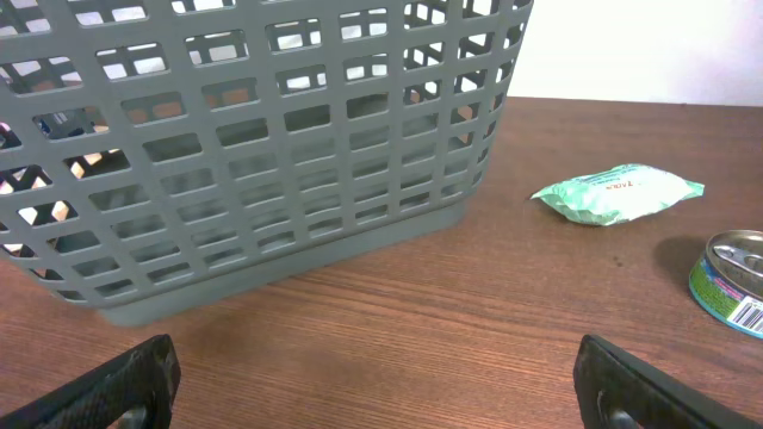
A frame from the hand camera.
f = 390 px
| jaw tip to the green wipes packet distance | 30.0 cm |
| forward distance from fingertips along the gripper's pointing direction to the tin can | 15.2 cm |
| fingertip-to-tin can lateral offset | right: 23.9 cm |
